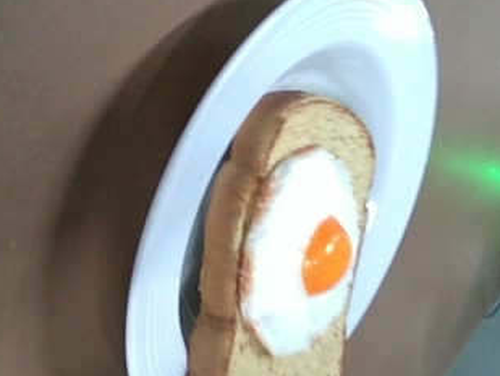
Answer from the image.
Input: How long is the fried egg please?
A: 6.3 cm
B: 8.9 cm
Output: B
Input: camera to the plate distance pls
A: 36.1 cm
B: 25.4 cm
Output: B
